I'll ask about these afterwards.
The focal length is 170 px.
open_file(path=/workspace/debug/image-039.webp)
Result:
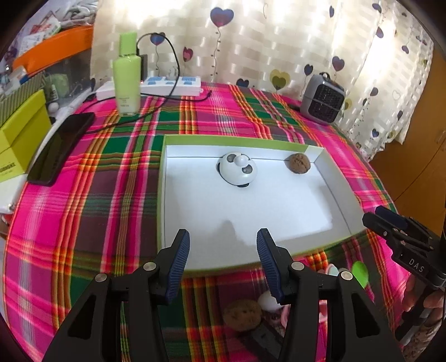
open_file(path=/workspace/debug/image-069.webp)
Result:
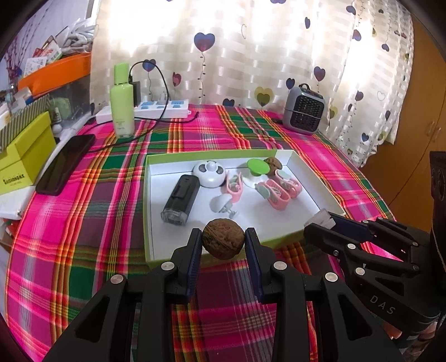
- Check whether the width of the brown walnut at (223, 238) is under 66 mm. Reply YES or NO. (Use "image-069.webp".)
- YES.
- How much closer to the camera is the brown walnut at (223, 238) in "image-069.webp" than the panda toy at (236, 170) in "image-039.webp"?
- 82 mm.
